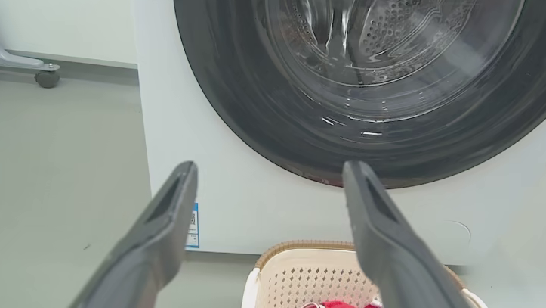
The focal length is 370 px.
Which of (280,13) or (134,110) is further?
(134,110)

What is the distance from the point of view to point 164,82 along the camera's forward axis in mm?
478

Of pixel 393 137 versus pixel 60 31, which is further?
pixel 60 31

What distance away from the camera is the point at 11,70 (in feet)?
4.069

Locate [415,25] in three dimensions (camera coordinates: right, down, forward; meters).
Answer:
(0.184, -0.166, 0.475)

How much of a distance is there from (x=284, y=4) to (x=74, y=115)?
84.9 cm

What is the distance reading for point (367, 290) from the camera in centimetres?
56.5

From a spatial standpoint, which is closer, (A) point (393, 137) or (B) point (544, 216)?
(A) point (393, 137)

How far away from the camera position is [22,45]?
1.209 metres

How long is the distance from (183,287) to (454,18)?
57.6 centimetres

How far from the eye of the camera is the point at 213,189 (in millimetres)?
576

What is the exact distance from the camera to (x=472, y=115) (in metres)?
0.482

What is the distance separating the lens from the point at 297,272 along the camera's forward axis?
0.543 m

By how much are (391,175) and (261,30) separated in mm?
258

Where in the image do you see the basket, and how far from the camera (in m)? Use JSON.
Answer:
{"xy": [298, 281], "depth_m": 0.551}

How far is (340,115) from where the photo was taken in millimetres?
488

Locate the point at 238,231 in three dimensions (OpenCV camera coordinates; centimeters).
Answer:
(-5.9, 13.2, 62.8)

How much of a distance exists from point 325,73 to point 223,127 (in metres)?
0.157
